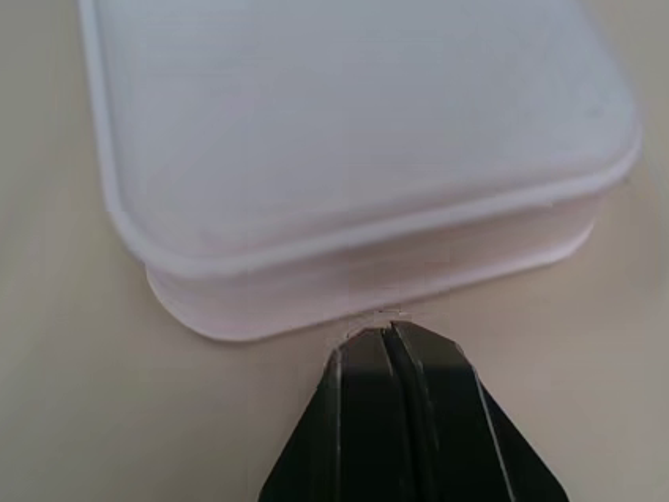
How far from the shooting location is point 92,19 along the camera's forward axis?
0.372 feet

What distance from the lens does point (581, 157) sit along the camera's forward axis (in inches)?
3.73

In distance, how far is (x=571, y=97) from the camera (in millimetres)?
101

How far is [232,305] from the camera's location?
0.322ft

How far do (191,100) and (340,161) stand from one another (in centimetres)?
2.7

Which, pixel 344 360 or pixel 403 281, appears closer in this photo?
pixel 344 360

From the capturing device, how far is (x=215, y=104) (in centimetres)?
10.1

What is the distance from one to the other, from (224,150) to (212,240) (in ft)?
0.051

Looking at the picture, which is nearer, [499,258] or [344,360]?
[344,360]

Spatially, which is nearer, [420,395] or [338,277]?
[420,395]

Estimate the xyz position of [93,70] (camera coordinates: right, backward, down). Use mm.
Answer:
(-41, -107, -30)

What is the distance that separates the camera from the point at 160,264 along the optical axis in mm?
88

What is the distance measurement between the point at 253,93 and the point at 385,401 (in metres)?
0.057

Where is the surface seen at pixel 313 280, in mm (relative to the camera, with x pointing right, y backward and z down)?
(-3, -97, 5)

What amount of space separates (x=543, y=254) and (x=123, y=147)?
7.3 centimetres

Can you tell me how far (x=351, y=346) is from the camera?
7.7 centimetres

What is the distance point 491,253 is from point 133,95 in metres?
0.065

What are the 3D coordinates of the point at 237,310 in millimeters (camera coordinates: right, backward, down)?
(-15, -99, 9)

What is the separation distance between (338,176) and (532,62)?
4.0cm

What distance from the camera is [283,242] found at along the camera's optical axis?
0.292 ft

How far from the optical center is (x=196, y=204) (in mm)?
91
